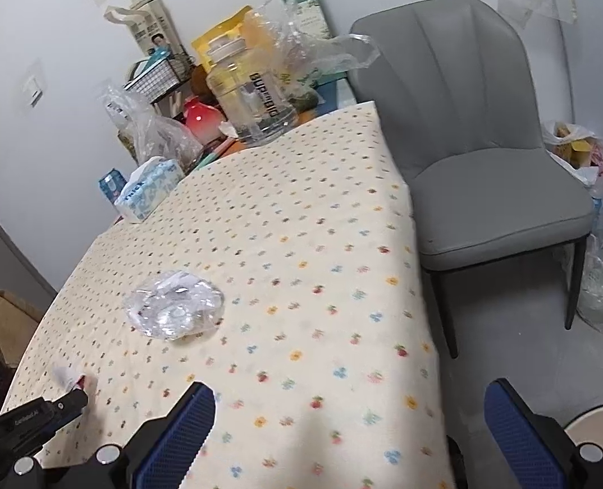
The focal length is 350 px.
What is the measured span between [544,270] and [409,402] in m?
1.070

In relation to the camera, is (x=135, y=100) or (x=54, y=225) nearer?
(x=135, y=100)

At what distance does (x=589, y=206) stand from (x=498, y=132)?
36.5 centimetres

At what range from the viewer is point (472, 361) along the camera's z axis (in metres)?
0.847

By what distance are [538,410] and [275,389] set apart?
0.821m

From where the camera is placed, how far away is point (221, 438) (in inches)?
7.19

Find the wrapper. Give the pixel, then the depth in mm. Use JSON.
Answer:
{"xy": [67, 377], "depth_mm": 335}

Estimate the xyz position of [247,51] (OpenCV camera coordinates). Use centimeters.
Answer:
(-10.7, -34.8, 54.9)

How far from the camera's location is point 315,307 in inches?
9.17

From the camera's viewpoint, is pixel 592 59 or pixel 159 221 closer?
pixel 159 221

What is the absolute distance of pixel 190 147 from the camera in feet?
2.468

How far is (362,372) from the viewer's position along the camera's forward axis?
17.6 cm

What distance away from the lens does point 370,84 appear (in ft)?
2.659

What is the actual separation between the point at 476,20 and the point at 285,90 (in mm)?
576

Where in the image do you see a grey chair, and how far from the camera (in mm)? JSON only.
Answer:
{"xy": [488, 192], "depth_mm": 704}

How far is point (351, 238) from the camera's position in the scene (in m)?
0.275

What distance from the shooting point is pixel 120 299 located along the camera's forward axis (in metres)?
0.409

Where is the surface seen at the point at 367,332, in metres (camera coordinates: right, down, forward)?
(0.039, 0.052, 0.197)

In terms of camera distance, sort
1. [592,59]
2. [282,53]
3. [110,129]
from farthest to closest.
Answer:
[110,129] > [592,59] > [282,53]
